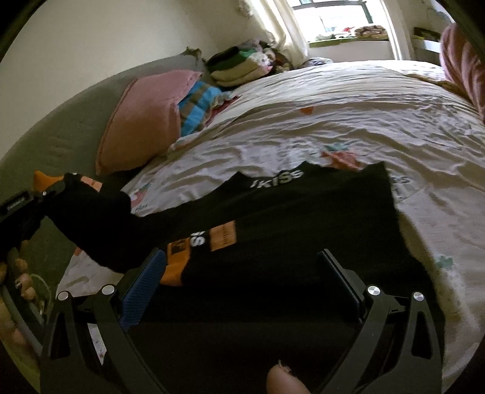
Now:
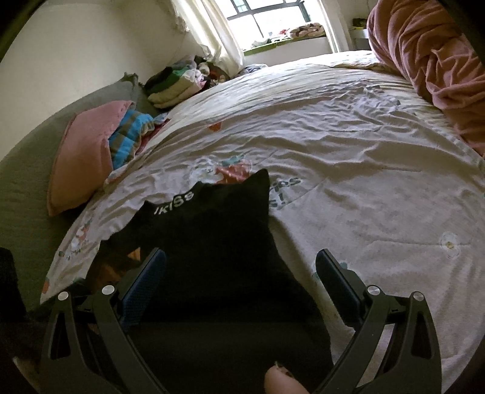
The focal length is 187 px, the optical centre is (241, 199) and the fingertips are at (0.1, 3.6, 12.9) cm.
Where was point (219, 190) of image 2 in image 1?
[335, 174]
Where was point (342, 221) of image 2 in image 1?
[445, 223]
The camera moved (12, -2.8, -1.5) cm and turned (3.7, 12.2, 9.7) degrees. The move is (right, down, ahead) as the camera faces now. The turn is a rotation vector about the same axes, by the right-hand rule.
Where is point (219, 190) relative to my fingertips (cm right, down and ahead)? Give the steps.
Match in image 1: (335, 174)
Lens distortion: too large to triangulate
Estimated depth: about 31.8 cm
Right of the camera = (x - centre x) * depth / focal length = (219 - 241) * 31.8 / 187 = -3.7 cm
Down from the camera = (y - centre y) * depth / focal length = (190 - 199) * 31.8 / 187 = -1.5 cm
Offset = (right, down, depth) - fingertips = (-3.7, -1.5, 31.8) - (0.1, 3.6, 12.9) = (-3.8, -5.1, 18.9) cm
Between the fingers? no
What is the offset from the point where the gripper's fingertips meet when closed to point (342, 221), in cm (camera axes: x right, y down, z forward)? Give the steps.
Match in image 1: (445, 223)
Lens distortion: too large to triangulate
Estimated depth: about 19.2 cm
Right of the camera: about 11.7 cm
Down from the camera: about 2.6 cm
Offset = (right, down, depth) - fingertips = (11.7, 2.6, 19.2) - (0.1, 3.6, 12.9) = (11.6, -1.0, 6.3) cm
Between the fingers? no
